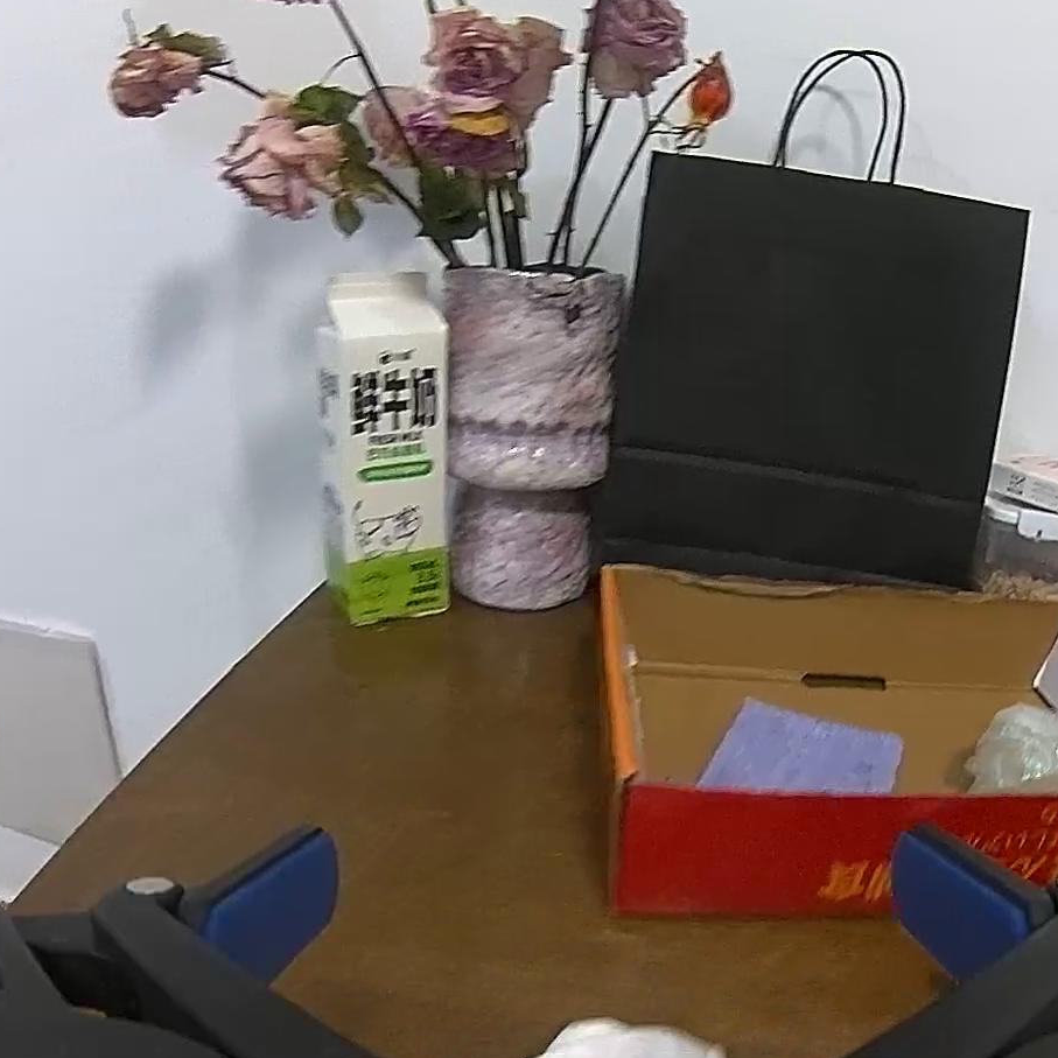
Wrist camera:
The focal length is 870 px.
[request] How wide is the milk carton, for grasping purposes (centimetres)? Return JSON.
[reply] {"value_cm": 8}
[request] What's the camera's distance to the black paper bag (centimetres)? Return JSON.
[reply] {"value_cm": 54}
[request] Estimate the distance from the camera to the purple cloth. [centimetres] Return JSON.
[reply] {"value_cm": 47}
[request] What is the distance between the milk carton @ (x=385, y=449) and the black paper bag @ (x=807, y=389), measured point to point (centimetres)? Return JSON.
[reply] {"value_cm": 28}
